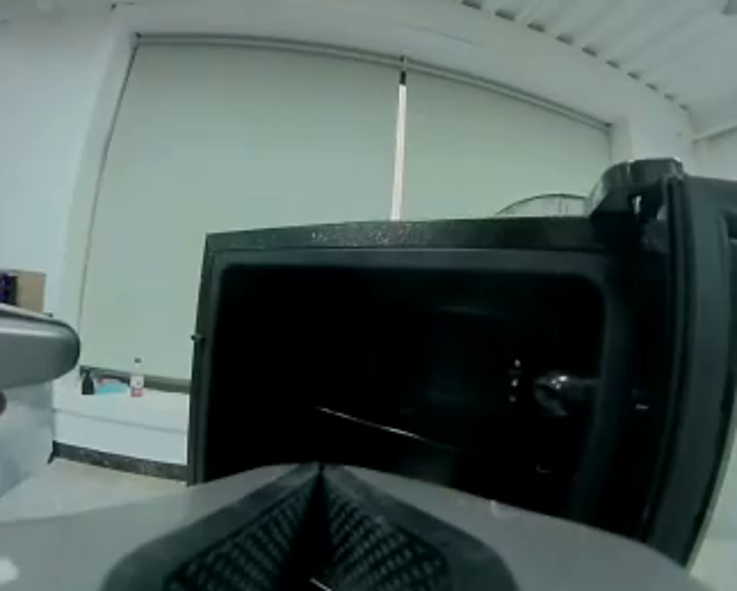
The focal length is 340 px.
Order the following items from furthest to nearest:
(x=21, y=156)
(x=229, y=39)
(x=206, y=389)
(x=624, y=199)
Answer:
(x=229, y=39), (x=21, y=156), (x=206, y=389), (x=624, y=199)

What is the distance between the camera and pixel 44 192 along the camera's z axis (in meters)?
1.311

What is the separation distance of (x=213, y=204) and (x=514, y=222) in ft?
5.993

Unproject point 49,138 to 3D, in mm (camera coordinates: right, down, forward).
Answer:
(-1724, -888, 1319)

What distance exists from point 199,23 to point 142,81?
50.7 centimetres

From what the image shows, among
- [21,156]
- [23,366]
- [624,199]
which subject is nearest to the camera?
[23,366]

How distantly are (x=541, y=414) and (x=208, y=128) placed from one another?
208.2 centimetres

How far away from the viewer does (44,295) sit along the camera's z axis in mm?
1299

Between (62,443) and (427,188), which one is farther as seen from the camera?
(427,188)

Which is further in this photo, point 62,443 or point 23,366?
point 62,443

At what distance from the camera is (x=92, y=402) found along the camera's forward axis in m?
1.355

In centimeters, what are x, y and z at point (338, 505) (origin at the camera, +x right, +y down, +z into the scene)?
(-0.7, 6.2, 9.1)

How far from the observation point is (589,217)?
17.1 centimetres

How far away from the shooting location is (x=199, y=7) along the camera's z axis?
1.533m

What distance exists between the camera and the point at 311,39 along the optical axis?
6.156 feet

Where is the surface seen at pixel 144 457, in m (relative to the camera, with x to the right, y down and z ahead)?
(-1.071, 0.802, 1.371)

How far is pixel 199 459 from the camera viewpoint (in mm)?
310

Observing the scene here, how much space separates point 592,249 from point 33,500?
1869 millimetres

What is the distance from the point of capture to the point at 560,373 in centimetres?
21.2

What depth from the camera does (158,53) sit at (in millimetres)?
1646

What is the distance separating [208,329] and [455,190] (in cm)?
202.1

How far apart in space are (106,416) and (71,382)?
0.298m
